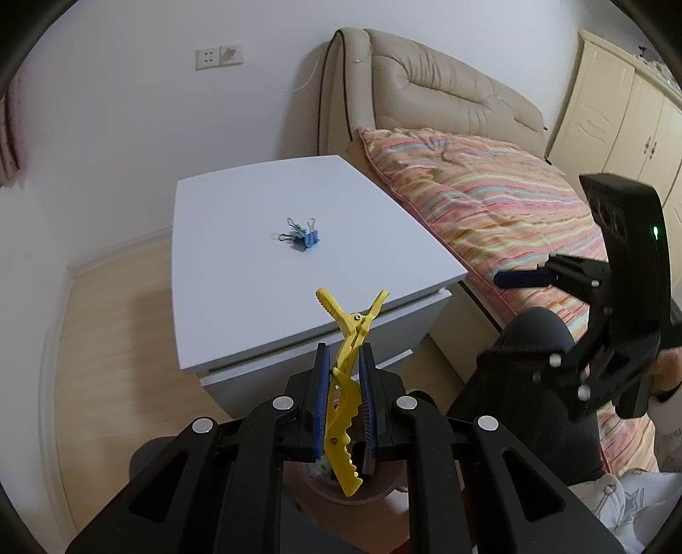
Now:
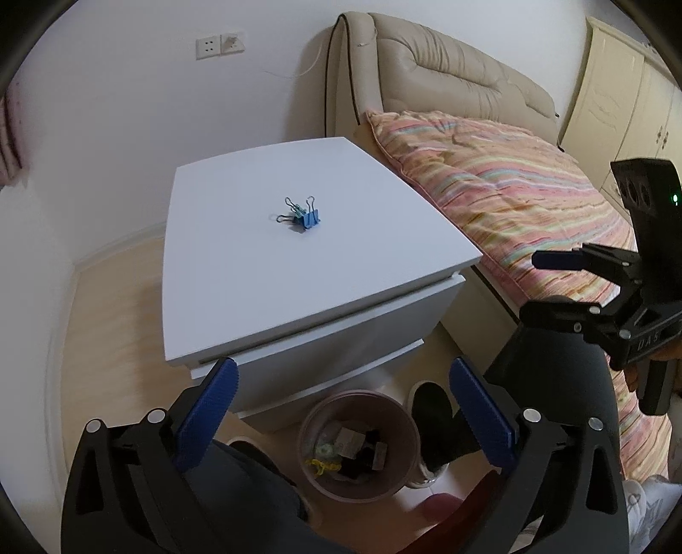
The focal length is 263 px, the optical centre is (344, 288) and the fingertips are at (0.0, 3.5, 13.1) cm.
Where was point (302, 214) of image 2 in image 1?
[303, 235]
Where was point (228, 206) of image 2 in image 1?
[232, 224]
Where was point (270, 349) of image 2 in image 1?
[273, 359]
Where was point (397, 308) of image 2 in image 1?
[388, 321]
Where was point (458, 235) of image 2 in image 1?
[445, 252]
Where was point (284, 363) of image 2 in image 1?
[283, 372]
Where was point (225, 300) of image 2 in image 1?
[234, 314]
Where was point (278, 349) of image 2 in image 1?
[280, 359]
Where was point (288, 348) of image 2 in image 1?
[288, 358]
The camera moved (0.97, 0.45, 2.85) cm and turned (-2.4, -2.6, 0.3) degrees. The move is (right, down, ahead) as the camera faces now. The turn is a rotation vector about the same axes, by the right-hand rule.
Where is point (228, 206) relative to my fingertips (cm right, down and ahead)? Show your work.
In image 1: (232, 224)
Lens distortion: too large to triangulate
Depth by eye ≈ 29.9 cm
Right of the camera ≈ -14.7 cm
Down from the camera ≈ -10.4 cm
From the fingertips = (right, down, depth) - fingertips = (-14.7, -10.4, 29.9) - (0.0, 3.5, 13.1) = (-14.7, -13.9, 16.8) cm
Between the fingers? no
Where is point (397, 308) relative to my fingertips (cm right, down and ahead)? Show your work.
In image 1: (388, 321)
Lens distortion: small
Corrected for the turn = (388, 321) rotated by (2.4, 2.6, -0.3) degrees = (400, 310)
Disparity in x = 400 - 397 = 3 px, too small to triangulate
Depth by eye ≈ 28.2 cm
Right of the camera = (x - centre x) · depth / focal length = (397 - 344) · 28.2 / 263 = 5.7 cm
Down from the camera = (y - centre y) · depth / focal length = (308 - 288) · 28.2 / 263 = 2.1 cm
From the fingertips = (right, down, depth) - fingertips = (5.7, 2.1, 28.2) - (0.0, 3.5, 13.1) = (5.7, -1.4, 15.1) cm
Between the fingers? no
